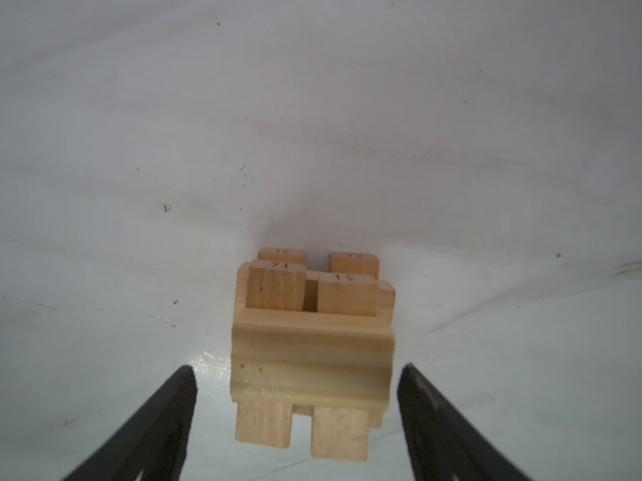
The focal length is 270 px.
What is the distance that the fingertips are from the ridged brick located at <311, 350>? 0.01 m
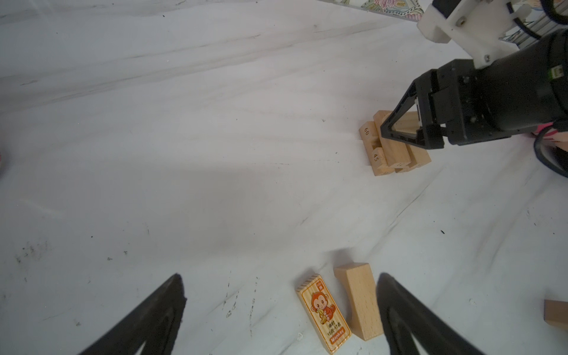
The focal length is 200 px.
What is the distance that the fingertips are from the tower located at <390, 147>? 0.23 m
